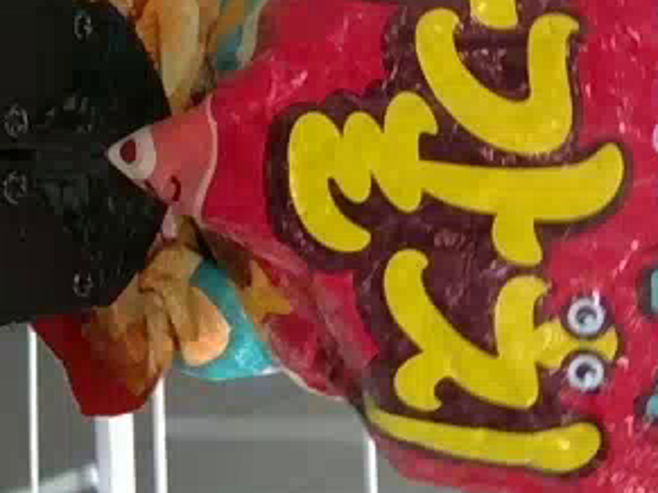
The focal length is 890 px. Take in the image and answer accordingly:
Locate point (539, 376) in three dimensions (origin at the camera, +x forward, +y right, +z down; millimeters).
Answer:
(138, 33, 20)

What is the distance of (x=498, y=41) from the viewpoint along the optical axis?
129mm

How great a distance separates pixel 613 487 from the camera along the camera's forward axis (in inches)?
5.60

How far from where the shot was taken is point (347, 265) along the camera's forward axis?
142 mm

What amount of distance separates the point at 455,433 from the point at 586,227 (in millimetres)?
41

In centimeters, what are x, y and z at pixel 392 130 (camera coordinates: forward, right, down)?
(13.6, 1.0, -1.8)

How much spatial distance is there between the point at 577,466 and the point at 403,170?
0.181ft

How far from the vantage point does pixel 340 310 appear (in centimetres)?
14.6

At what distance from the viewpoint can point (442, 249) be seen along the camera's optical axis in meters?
0.14

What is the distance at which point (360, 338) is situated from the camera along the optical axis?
147mm

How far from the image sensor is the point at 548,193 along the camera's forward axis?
0.13m

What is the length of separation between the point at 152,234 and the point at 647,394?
97 millimetres

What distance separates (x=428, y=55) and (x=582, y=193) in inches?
1.23

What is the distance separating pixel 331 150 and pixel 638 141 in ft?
0.15

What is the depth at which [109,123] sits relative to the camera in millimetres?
164

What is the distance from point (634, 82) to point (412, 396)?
0.201 feet

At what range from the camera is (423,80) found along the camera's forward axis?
13.4 cm

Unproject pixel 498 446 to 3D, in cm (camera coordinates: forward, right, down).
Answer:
(14.5, 2.8, 3.2)
